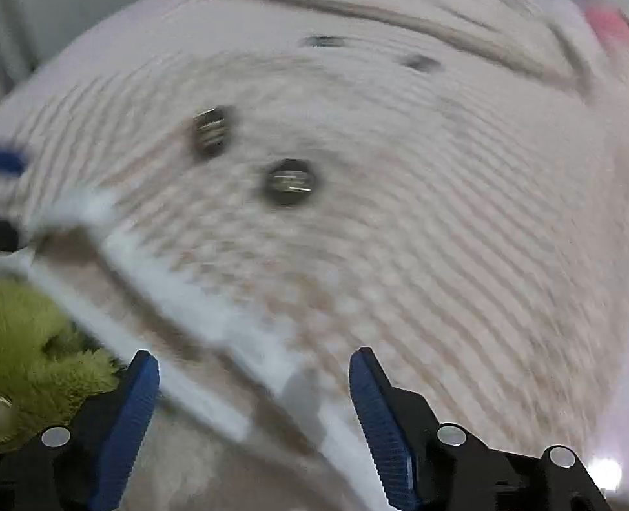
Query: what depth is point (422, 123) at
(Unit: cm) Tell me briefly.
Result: Point (422, 123) appears at a camera distance of 22.7cm.
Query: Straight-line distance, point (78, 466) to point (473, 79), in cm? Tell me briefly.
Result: distance from point (78, 466) to point (473, 79) is roughly 33.8cm
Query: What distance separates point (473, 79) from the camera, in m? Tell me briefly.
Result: Point (473, 79) is at a depth of 0.282m.
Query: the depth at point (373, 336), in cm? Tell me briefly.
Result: The distance from the camera to point (373, 336) is 15.5cm.
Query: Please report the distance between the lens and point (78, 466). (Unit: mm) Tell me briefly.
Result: The estimated depth of point (78, 466) from the camera is 60mm.
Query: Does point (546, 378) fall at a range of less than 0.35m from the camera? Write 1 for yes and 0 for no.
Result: 1
